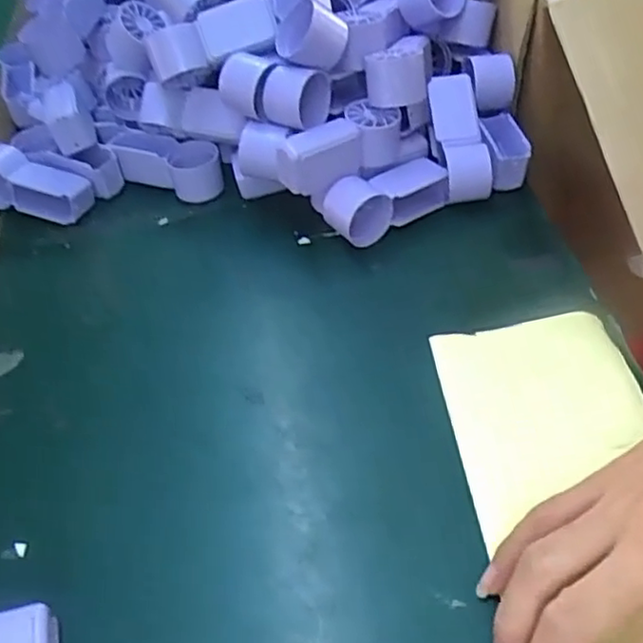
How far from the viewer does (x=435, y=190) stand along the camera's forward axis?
1.549 feet

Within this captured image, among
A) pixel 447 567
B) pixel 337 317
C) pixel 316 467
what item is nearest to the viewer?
pixel 447 567

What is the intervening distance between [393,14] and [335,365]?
10.12 inches

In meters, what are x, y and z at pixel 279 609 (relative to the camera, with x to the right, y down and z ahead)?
(-0.019, 0.132, 0.309)

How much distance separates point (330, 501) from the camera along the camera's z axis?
1.121ft

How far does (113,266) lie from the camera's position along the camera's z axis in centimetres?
47.3

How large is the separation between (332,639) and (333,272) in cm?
23.4

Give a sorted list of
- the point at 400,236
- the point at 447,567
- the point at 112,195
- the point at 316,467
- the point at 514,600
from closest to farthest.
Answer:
the point at 514,600
the point at 447,567
the point at 316,467
the point at 400,236
the point at 112,195

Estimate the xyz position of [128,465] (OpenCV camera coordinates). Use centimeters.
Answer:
(-10.2, 7.7, 35.9)

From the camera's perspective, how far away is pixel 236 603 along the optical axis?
1.019 feet

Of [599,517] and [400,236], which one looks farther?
[400,236]

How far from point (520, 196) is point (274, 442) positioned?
10.28 inches

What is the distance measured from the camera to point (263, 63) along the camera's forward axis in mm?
457

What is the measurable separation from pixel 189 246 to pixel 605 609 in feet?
1.136

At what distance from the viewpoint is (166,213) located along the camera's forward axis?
1.685ft

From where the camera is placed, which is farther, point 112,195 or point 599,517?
point 112,195

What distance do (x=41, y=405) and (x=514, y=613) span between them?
0.929 ft

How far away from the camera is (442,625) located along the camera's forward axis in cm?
30.0

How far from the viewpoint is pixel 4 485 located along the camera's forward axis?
0.364 m

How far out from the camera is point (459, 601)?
0.305 meters

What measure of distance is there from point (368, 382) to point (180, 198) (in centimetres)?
22.9

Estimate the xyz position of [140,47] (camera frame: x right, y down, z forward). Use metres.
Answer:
(-0.134, -0.203, 0.504)

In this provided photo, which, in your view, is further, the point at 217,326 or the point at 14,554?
the point at 217,326
